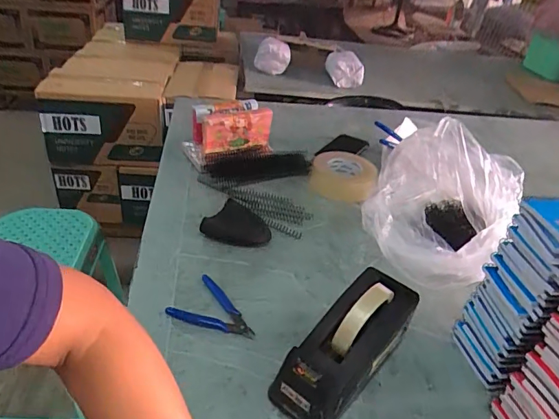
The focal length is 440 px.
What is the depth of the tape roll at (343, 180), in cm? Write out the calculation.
Edges: (309, 175), (378, 175)
True size across the line of sight ≈ 14.6 cm
Apparent size = 378 − 309 = 69 px
Distance from the camera = focal length × true size ÷ apparent size = 440 × 14.6 ÷ 69 = 93.1 cm
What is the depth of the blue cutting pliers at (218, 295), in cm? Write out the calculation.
Edges: (201, 275), (254, 335)
True size across the line of sight ≈ 11.0 cm
Apparent size = √((254 − 201)² + (335 − 275)²) = 80 px
Distance from the camera = focal length × true size ÷ apparent size = 440 × 11.0 ÷ 80 = 60.5 cm
